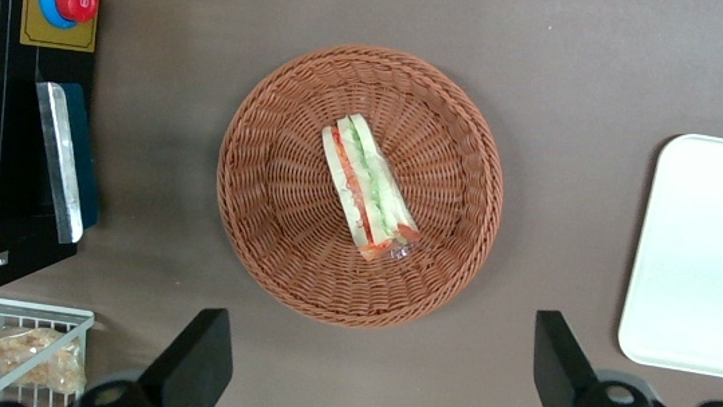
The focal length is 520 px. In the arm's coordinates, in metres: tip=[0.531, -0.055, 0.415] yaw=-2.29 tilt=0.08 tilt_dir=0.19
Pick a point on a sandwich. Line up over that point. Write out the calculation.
Sandwich: pixel (366, 186)
Going straight down, the gripper lands at: (436, 158)
Gap right in the image ≈ -0.066 m
Gap up in the image ≈ -0.019 m
Image right, in the arm's axes = (cos(yaw), sin(yaw)) = (cos(-2.29), sin(-2.29)) = (-0.659, -0.752)
Image up, in the arm's axes = (-sin(yaw), cos(yaw)) = (0.752, -0.659)
Move = gap right × image right + gap up × image up = -0.066 × (-0.659, -0.752) + (-0.019) × (0.752, -0.659) = (0.029, 0.062) m
Target = tip + move = (0.531, -0.055) + (0.029, 0.062) = (0.560, 0.007) m
Length of the move = √(0.029² + 0.062²) = 0.068 m
Lined up before moving (within 0.02 m)? 0.068 ≥ 0.02, so no
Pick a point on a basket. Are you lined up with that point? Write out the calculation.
Basket: pixel (283, 264)
Going straight down, the gripper lands at: (436, 158)
Gap right in the image ≈ -0.170 m
Gap up in the image ≈ -0.116 m
Image right, in the arm's axes = (cos(yaw), sin(yaw)) = (cos(-2.29), sin(-2.29)) = (-0.659, -0.752)
Image up, in the arm's axes = (-sin(yaw), cos(yaw)) = (0.752, -0.659)
Move = gap right × image right + gap up × image up = -0.170 × (-0.659, -0.752) + (-0.116) × (0.752, -0.659) = (0.025, 0.204) m
Target = tip + move = (0.531, -0.055) + (0.025, 0.204) = (0.556, 0.149) m
Length of the move = √(0.025² + 0.204²) = 0.206 m
Lined up (within 0.02 m)? 0.206 ≥ 0.02, so no
